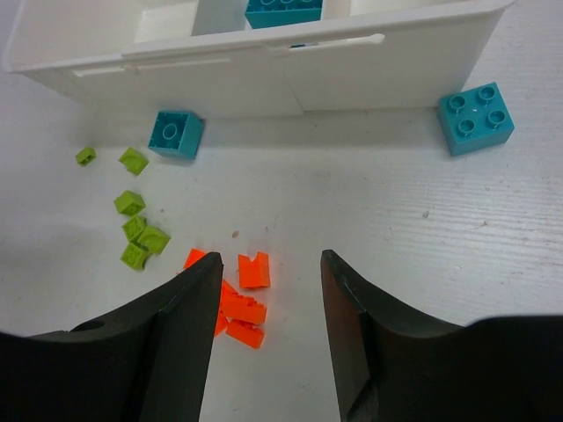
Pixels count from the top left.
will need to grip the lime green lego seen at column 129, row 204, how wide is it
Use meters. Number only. 0.020
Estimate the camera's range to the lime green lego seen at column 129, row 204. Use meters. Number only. 0.274
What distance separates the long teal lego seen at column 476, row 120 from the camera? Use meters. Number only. 0.199
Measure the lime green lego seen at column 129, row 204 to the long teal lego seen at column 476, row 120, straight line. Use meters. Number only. 0.249
